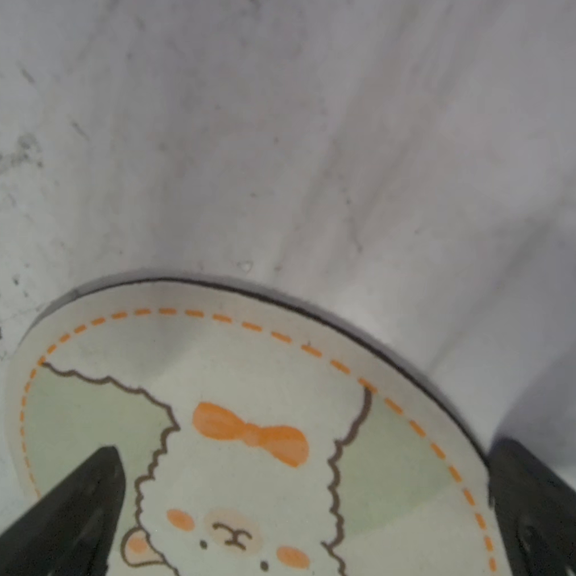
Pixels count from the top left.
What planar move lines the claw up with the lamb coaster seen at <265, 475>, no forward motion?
1 cm left; 2 cm down

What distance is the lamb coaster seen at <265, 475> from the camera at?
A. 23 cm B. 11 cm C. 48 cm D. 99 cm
B

